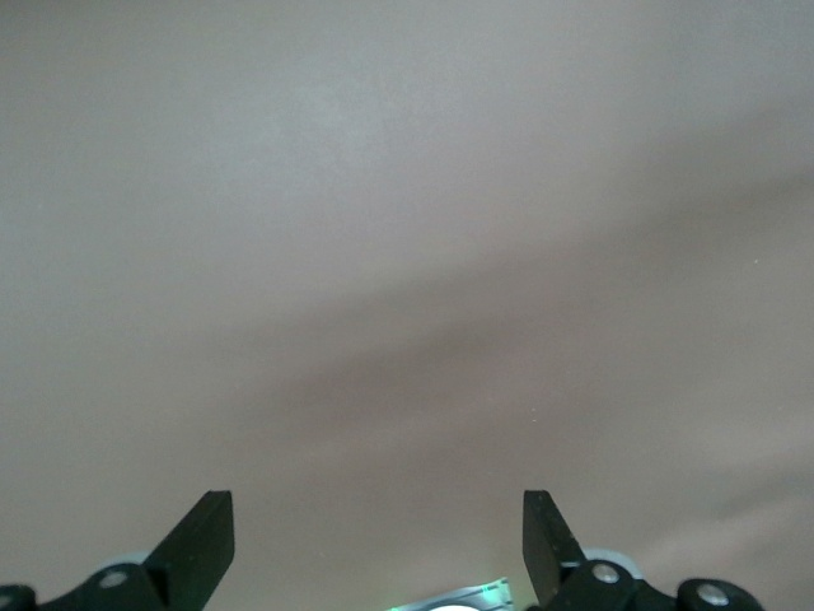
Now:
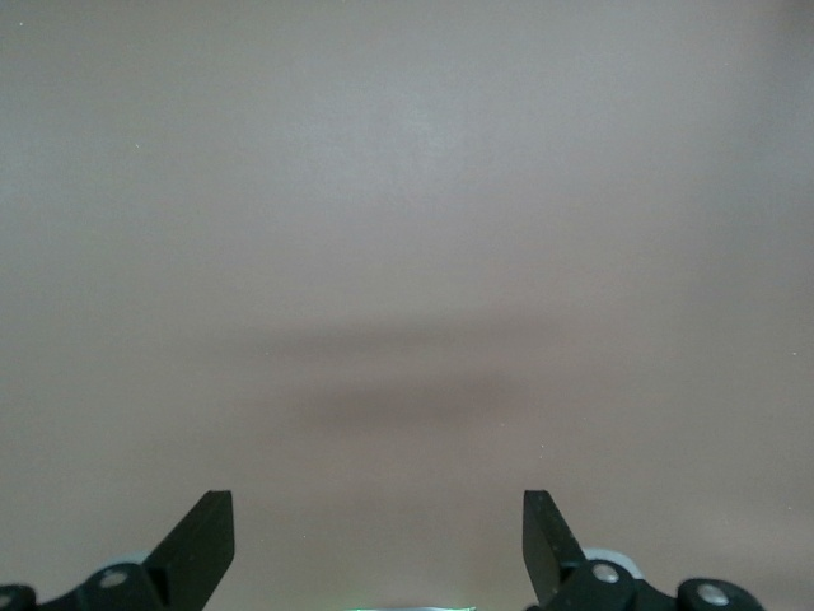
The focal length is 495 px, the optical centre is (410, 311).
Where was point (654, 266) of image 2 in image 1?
[604, 208]
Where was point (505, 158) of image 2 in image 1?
[431, 134]
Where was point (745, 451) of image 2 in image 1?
[730, 366]
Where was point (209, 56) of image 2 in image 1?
[93, 97]
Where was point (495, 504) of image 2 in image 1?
[503, 477]
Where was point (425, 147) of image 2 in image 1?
[346, 141]
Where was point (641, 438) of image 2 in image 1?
[629, 379]
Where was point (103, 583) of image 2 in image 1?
on the gripper
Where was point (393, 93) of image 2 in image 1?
[299, 92]
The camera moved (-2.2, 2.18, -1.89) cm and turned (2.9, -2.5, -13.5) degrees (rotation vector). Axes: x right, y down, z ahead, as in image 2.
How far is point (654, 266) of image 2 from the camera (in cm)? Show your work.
Same point in image 1: (604, 208)
Lens distortion: small
Without the rotation = (604, 208) rotated by (-2.9, 2.5, 13.5) degrees = (644, 283)
Shift in y = 283 - 266 = 17 px
Pixels from centre = 283 - 311 = -28 px
Depth = (focal length * move down - pixels from centre * move ahead) / shift = (495 * 2.18 - (-28) * (-1.89)) / 17 = (1079.1 - 52.92) / 17 = 1026.18 / 17 = 60.4 cm
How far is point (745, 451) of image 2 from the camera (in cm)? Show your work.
Same point in image 1: (730, 366)
Lens distortion: small
Without the rotation = (730, 366) rotated by (-2.9, 2.5, 13.5) degrees = (739, 472)
Shift in y = 472 - 451 = 21 px
Pixels from centre = 472 - 311 = 161 px
Depth = (focal length * move down - pixels from centre * move ahead) / shift = (495 * 2.18 - 161 * (-1.89)) / 21 = (1079.1 - (-304.29)) / 21 = 1383.39 / 21 = 65.9 cm
